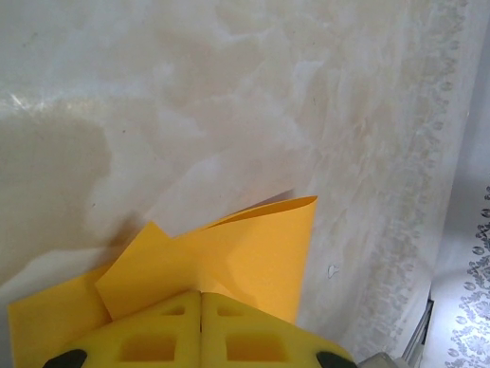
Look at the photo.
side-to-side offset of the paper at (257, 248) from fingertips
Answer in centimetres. That's 1.7 centimetres to the right.
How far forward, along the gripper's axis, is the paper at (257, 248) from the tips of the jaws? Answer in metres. About 0.022 metres, forward only.
